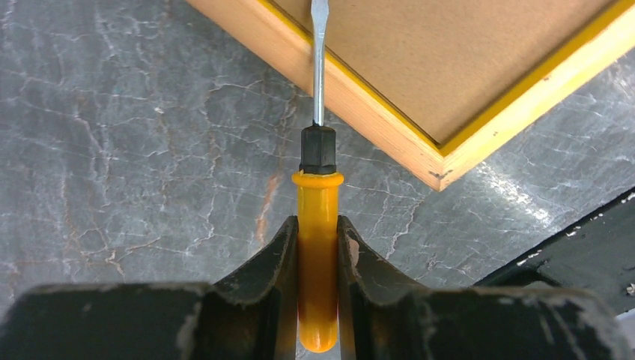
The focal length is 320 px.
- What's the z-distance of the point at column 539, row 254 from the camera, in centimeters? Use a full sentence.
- The camera is separated from the point at column 539, row 254 by 21.4 cm.
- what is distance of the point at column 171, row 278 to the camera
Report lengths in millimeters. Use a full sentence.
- In camera coordinates, the point at column 171, row 278 has a depth of 225 mm.
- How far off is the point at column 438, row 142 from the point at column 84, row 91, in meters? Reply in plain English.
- Straight-line distance, the point at column 84, row 91 to the point at column 438, row 142: 0.162 m.
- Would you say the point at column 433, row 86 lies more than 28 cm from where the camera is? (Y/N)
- N.
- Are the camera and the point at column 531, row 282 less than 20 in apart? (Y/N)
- Y.
